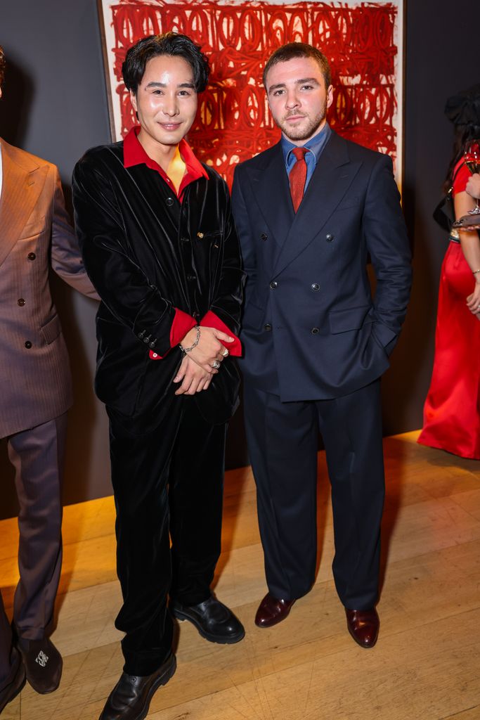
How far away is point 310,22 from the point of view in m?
2.96

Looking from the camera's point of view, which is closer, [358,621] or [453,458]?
[358,621]

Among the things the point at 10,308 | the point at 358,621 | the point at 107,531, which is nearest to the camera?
the point at 10,308

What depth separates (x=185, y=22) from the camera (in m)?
2.76

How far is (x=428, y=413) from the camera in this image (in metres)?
3.48

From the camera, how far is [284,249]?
75.6 inches

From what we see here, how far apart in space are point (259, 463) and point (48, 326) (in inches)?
31.9

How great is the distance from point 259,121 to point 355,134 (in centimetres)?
50

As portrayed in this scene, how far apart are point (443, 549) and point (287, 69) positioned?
188 cm

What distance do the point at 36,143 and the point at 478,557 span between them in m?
2.43

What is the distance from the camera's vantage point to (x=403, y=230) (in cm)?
193

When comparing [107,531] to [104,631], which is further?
[107,531]

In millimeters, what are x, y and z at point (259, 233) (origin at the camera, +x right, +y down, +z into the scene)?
(60, -386, 2000)

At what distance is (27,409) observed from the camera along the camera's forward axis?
6.23 feet

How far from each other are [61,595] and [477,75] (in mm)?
3147

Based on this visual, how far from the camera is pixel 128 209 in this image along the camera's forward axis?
174 cm

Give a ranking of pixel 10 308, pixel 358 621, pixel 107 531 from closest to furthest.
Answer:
1. pixel 10 308
2. pixel 358 621
3. pixel 107 531

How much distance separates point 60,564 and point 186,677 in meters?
0.54

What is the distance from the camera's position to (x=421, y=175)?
3.40 meters

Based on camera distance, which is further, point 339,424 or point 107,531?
point 107,531

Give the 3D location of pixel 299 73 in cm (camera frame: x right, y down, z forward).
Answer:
(16, -80, 183)

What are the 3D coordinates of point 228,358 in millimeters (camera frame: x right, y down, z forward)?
(-34, -3, 1996)

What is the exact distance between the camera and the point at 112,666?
2.10 metres
